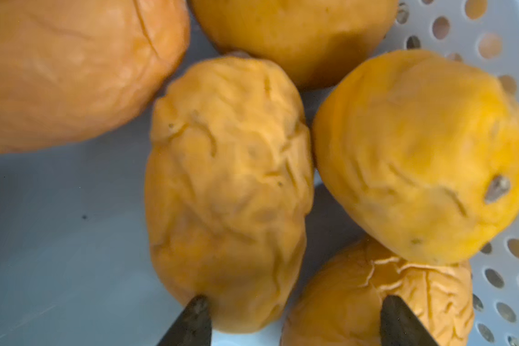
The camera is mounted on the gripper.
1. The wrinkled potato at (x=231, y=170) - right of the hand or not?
No.
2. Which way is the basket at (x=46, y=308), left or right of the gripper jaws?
left
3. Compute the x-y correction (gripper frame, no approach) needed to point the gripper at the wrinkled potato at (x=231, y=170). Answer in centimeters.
Shift 1.8 centimeters to the left and 4.1 centimeters up.
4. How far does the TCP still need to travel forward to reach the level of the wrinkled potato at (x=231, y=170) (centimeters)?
1.2 centimeters ahead.
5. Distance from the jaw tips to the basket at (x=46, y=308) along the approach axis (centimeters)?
The basket at (x=46, y=308) is 1.0 centimeters ahead.
